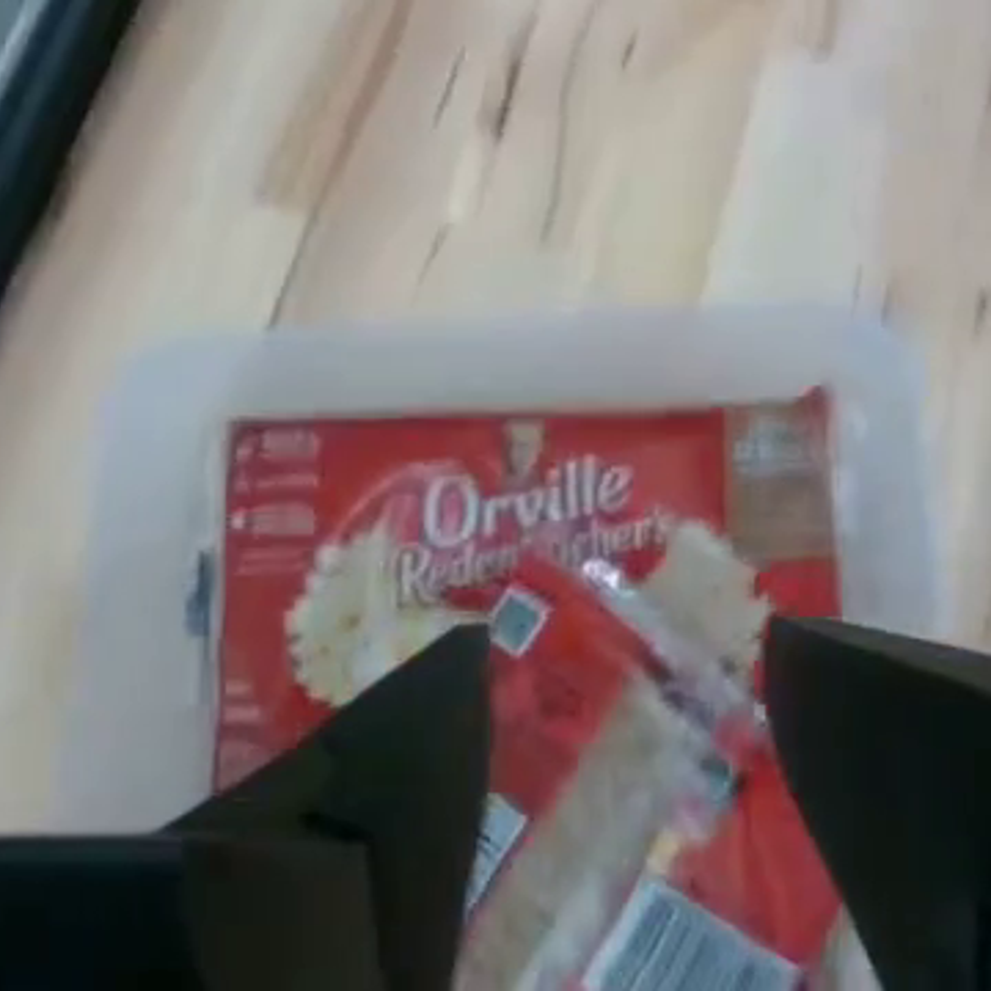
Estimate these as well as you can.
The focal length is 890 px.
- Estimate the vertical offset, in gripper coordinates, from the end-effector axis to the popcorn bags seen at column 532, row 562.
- 1.1 inches down.
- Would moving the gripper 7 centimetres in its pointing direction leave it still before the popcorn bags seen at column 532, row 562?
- Yes.
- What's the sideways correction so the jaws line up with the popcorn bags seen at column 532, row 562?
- 0.5 inches to the left.
